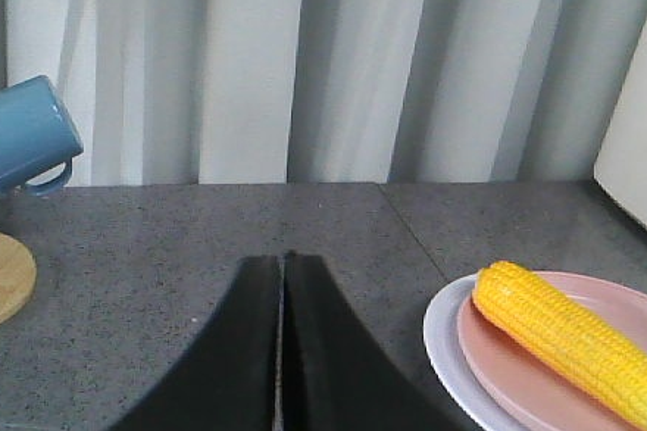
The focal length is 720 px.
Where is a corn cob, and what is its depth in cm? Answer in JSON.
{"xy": [584, 352], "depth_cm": 50.2}
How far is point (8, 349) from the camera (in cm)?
51.2
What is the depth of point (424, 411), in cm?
7.2
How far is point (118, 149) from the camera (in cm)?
71.6
